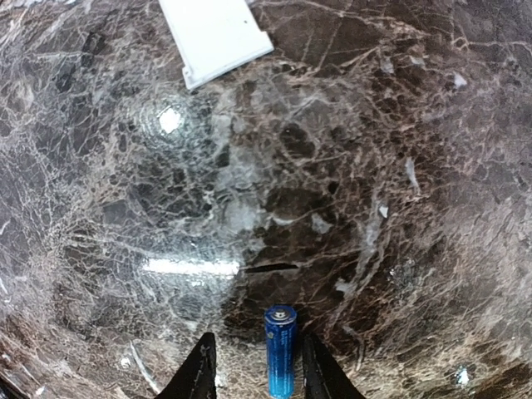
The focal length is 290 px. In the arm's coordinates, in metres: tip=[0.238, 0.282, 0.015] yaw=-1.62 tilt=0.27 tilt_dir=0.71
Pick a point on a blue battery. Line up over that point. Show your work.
Blue battery: pixel (279, 317)
Going straight down, the gripper lands at: (261, 337)
Gap right in the image ≈ 0.007 m
Gap up in the image ≈ 0.015 m
Image right, in the arm's axes = (cos(yaw), sin(yaw)) = (cos(-1.62), sin(-1.62)) = (-0.049, -0.999)
Image up, in the arm's axes = (-sin(yaw), cos(yaw)) = (0.999, -0.049)
Move = gap right × image right + gap up × image up = 0.007 × (-0.049, -0.999) + 0.015 × (0.999, -0.049) = (0.015, -0.008) m
Target = tip + move = (0.238, 0.282) + (0.015, -0.008) = (0.253, 0.274) m
Length of the move = √(0.015² + (-0.008)²) = 0.017 m
Lined up before the move (within 0.02 m)? 0.017 < 0.02, so yes
